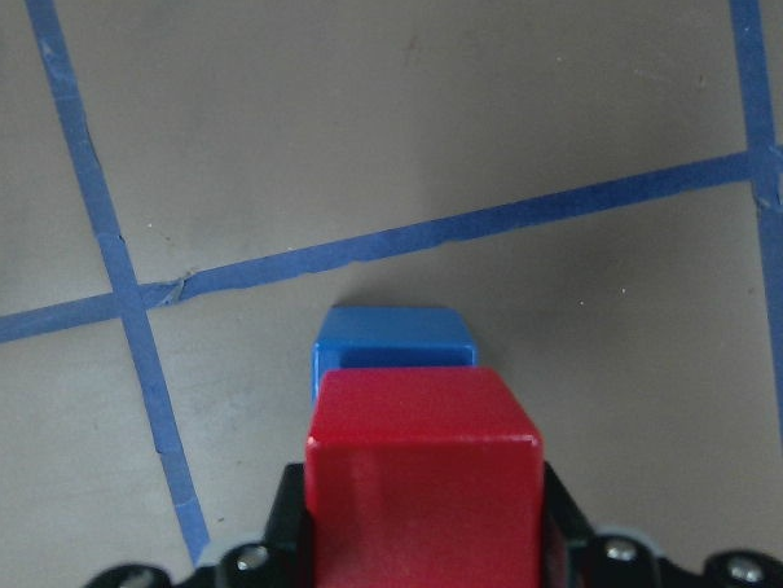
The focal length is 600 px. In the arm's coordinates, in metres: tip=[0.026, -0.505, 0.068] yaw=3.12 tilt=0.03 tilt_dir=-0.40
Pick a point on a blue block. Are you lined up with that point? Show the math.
Blue block: pixel (359, 336)
Going straight down, the gripper lands at: (415, 494)
Error right in the image: about -0.016 m
Error up in the image: about 0.037 m
Image right, in the arm's axes = (cos(yaw), sin(yaw)) = (cos(3.12), sin(3.12)) = (-1.000, 0.022)
Image up, in the arm's axes = (-sin(yaw), cos(yaw)) = (-0.022, -1.000)
Move = error right * image right + error up * image up = -0.016 * (-1.000, 0.022) + 0.037 * (-0.022, -1.000) = (0.015, -0.037) m
Target = tip + move = (0.026, -0.505) + (0.015, -0.037) = (0.041, -0.542) m
Length of the move = sqrt(0.015^2 + (-0.037)^2) = 0.040 m
Lined up (within 0.02 m)? 0.040 >= 0.02, so no
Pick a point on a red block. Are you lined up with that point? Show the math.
Red block: pixel (425, 464)
Going straight down, the gripper lands at: (415, 494)
Error right in the image: about 0.002 m
Error up in the image: about 0.021 m
Image right, in the arm's axes = (cos(yaw), sin(yaw)) = (cos(3.12), sin(3.12)) = (-1.000, 0.022)
Image up, in the arm's axes = (-sin(yaw), cos(yaw)) = (-0.022, -1.000)
Move = error right * image right + error up * image up = 0.002 * (-1.000, 0.022) + 0.021 * (-0.022, -1.000) = (-0.002, -0.021) m
Target = tip + move = (0.026, -0.505) + (-0.002, -0.021) = (0.024, -0.526) m
Length of the move = sqrt((-0.002)^2 + (-0.021)^2) = 0.021 m
Lined up (within 0.02 m)? 0.021 >= 0.02, so no
